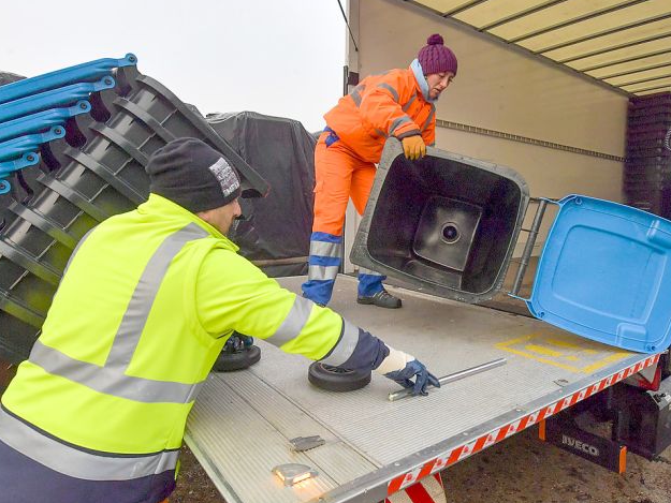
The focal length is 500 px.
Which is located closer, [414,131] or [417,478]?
[417,478]

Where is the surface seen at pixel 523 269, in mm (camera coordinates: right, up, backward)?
(939, -91, -2402)

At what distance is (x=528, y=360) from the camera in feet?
7.12

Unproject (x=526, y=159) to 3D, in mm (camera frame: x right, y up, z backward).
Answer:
(2446, 1178, -6113)

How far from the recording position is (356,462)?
4.41ft

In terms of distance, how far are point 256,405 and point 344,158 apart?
1.66 metres

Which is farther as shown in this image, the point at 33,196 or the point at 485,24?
the point at 485,24

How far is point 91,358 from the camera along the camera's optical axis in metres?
1.29

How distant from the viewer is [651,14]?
183 inches

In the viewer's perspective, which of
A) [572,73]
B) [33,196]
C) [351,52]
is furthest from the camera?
[572,73]

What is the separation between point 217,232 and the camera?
151 centimetres

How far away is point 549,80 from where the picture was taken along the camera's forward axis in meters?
6.14

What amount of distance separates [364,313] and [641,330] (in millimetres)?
1519

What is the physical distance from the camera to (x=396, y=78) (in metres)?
2.76

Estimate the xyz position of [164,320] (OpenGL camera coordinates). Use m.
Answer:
(-0.42, -0.17, -1.29)

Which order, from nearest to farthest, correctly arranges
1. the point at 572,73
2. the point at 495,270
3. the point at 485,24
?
the point at 495,270
the point at 485,24
the point at 572,73

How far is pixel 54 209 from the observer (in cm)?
184

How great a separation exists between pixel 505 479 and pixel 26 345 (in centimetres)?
238

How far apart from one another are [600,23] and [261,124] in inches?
155

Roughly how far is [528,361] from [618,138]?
6.98 metres

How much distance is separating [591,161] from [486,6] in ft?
12.4

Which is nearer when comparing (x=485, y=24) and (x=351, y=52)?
(x=351, y=52)

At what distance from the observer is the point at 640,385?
2.23 metres
